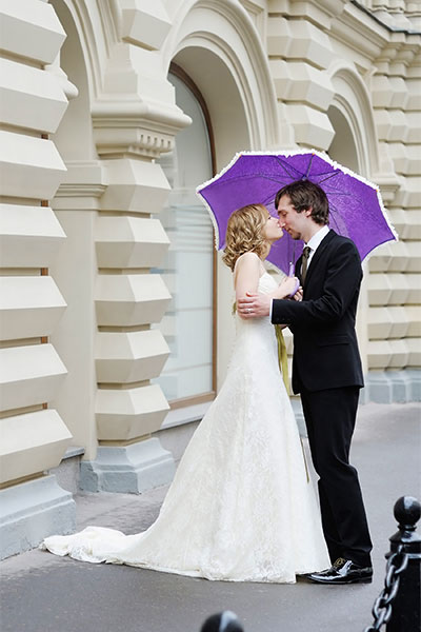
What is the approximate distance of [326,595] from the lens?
5.34 meters

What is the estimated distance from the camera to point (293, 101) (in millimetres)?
11070

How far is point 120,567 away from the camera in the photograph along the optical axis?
5816mm

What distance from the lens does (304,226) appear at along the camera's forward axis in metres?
5.61

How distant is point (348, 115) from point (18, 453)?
8.33 metres

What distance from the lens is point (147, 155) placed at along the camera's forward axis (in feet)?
26.0

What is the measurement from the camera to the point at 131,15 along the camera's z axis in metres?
7.65

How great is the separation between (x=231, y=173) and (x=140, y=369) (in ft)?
7.69

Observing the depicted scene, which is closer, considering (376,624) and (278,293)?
(376,624)

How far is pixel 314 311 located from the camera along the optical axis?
17.8 feet

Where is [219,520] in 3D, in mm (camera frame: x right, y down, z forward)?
(43, 980, 5574)

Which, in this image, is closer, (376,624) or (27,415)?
(376,624)

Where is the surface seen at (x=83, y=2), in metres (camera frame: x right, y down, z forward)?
(-0.81, -2.00, 7.42)

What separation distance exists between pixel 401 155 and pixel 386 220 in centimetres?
909

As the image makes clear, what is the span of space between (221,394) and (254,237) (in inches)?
31.1

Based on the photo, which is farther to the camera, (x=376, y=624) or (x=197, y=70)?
(x=197, y=70)

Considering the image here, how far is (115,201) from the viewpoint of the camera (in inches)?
305

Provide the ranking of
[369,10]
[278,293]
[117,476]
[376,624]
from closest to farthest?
1. [376,624]
2. [278,293]
3. [117,476]
4. [369,10]

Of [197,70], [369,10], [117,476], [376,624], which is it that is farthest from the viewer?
[369,10]

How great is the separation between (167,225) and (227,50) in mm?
1550

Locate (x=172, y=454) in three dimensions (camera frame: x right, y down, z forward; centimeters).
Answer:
(-29, 104, 871)

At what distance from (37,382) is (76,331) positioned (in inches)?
64.4

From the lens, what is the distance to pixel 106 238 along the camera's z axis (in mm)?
7746
